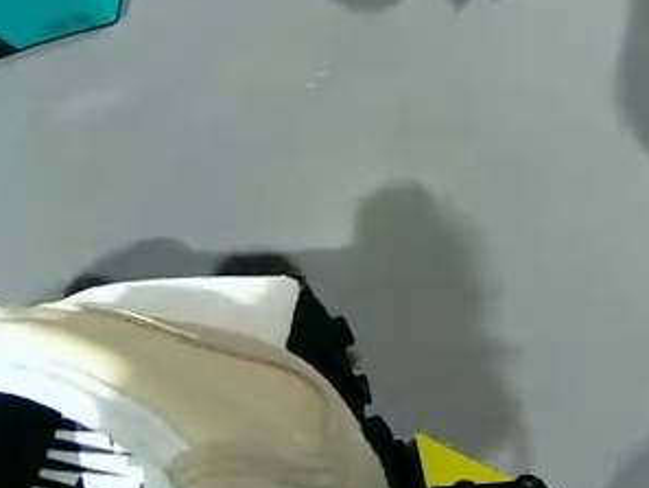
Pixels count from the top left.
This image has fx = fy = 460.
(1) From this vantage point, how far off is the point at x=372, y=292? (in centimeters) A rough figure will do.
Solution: 36 centimeters
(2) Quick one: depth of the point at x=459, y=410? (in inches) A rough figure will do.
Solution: 14 inches
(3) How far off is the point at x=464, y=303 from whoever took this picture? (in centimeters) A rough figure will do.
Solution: 36 centimeters
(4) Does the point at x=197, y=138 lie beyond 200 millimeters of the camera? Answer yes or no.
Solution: Yes
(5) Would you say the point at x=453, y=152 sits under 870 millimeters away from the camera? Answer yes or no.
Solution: Yes
